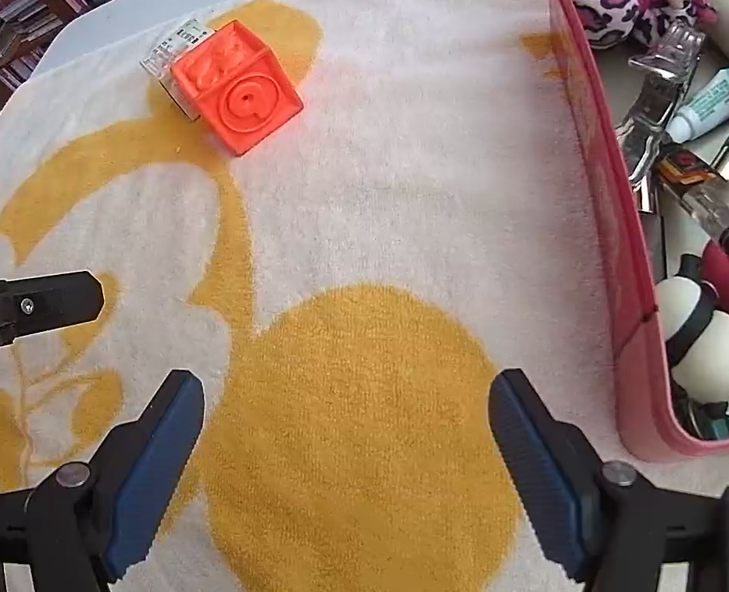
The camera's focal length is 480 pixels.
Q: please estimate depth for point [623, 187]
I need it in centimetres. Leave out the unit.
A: 13.9
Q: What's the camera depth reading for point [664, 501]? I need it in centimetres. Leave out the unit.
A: 7.0
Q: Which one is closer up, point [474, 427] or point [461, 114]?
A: point [474, 427]
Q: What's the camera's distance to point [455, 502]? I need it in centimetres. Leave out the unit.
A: 16.8
